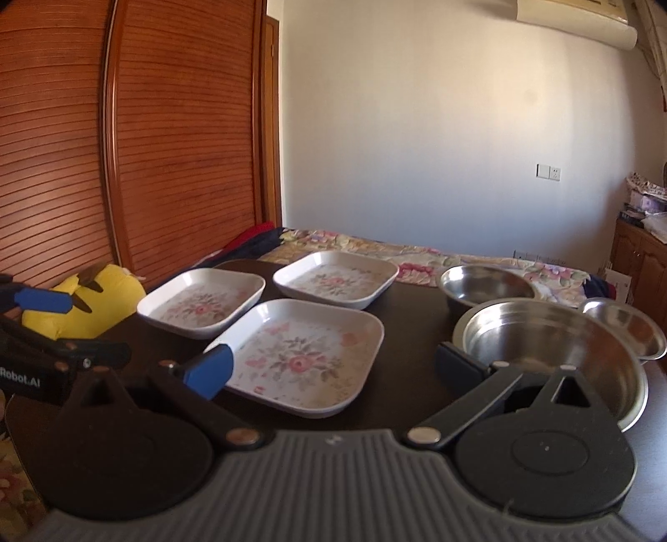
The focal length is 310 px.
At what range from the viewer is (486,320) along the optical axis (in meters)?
0.242

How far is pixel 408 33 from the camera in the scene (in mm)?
1590

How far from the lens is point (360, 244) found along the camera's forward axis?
143.5cm

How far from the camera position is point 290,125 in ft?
7.135

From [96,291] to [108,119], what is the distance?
474 millimetres

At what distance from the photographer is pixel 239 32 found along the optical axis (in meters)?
0.941

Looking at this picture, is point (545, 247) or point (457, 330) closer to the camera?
point (457, 330)

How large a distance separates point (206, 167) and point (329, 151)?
1303mm

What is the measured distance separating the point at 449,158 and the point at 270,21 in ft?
5.601

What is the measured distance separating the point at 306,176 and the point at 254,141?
1.082 meters

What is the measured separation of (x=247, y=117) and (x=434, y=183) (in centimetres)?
129.0

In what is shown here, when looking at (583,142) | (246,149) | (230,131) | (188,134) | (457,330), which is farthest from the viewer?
(583,142)

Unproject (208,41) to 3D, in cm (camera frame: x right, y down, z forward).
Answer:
(-46.9, -85.5, 82.5)

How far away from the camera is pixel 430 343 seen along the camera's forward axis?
0.302m

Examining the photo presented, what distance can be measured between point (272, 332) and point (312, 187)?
2101mm

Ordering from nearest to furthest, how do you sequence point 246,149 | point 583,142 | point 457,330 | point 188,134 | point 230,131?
point 457,330 < point 188,134 < point 230,131 < point 246,149 < point 583,142

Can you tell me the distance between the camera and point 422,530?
0.032m

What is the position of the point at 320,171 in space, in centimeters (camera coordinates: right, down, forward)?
(-11.0, -75.7, 221.5)

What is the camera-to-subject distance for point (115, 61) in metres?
0.536

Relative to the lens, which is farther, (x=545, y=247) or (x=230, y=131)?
(x=545, y=247)

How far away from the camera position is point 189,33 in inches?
29.04

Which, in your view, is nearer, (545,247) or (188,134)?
(188,134)

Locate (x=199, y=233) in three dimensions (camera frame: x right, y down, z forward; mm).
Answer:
(-499, -146, 1048)
